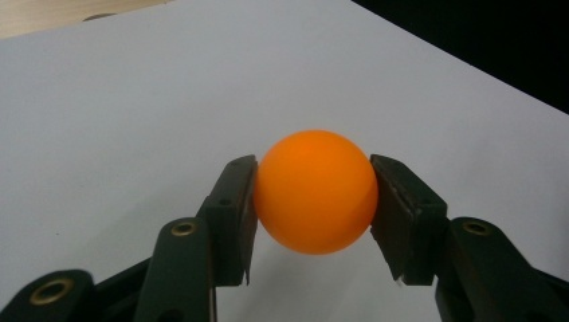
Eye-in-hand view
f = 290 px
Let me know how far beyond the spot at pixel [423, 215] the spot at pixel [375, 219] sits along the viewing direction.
0.022 meters
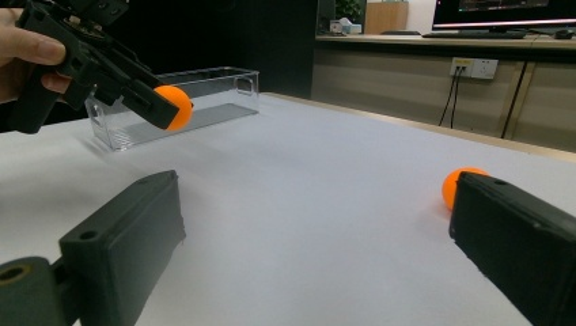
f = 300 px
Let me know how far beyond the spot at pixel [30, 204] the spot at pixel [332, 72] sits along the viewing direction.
1.549 meters
